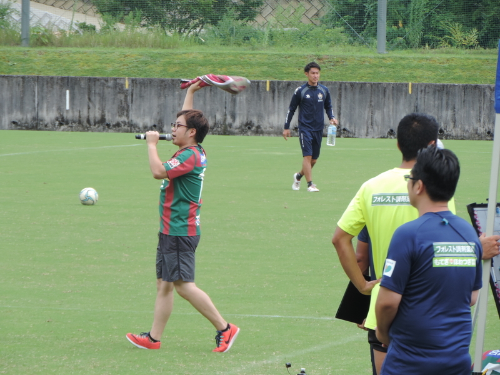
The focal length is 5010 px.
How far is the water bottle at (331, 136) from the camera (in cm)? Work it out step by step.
Opposite edges: (332, 124), (330, 145)
Physical span: about 28.3 cm
Apparent span = sqrt((332 - 330)^2 + (145 - 124)^2) = 21 px
Depth = focal length * physical span / apparent span = 5010 * 28.3 / 21 = 6751.6 cm
